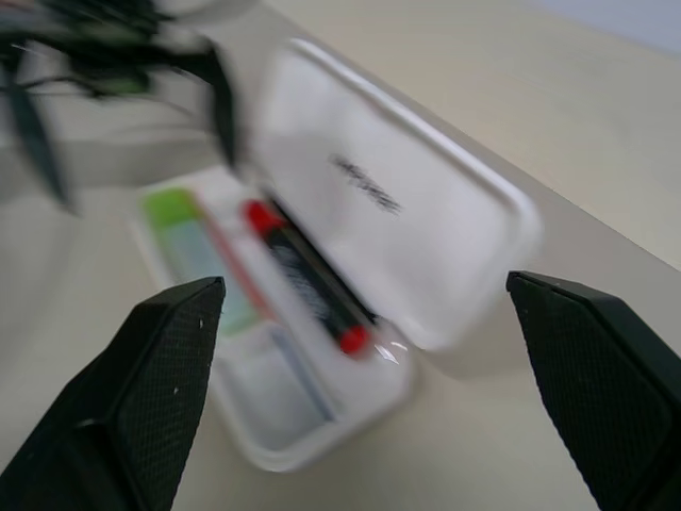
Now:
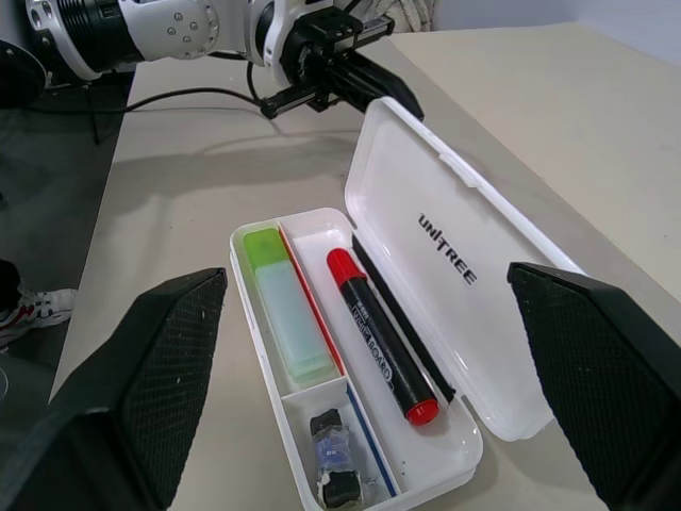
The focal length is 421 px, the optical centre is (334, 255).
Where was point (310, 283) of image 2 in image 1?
[223, 237]
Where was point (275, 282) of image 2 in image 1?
[185, 241]
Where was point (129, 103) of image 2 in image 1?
out of view
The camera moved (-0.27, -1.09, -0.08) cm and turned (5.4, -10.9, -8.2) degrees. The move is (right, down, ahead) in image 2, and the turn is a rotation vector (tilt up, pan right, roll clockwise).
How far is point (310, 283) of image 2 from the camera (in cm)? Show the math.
Same point in image 1: (223, 237)
Lens distortion: small
Without the rotation = (223, 237) rotated by (-5.4, 10.9, 8.2) degrees = (306, 267)
Disparity in y = 267 - 283 = -16 px
Pixels from centre = 267 - 255 = 12 px
Depth = (focal length * move down - pixels from centre * move ahead) / disparity = (421 * (-1.09) - 12 * (-0.08)) / (-16) = (-458.89 - (-0.96)) / (-16) = -457.93 / (-16) = 28.6 cm
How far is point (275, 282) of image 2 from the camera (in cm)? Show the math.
Same point in image 1: (185, 241)
Lens distortion: small
Without the rotation = (185, 241) rotated by (-5.4, 10.9, 8.2) degrees = (271, 266)
Disparity in y = 266 - 282 = -16 px
Pixels from centre = 266 - 255 = 11 px
Depth = (focal length * move down - pixels from centre * move ahead) / disparity = (421 * (-1.09) - 11 * (-0.08)) / (-16) = (-458.89 - (-0.88)) / (-16) = -458.01 / (-16) = 28.6 cm
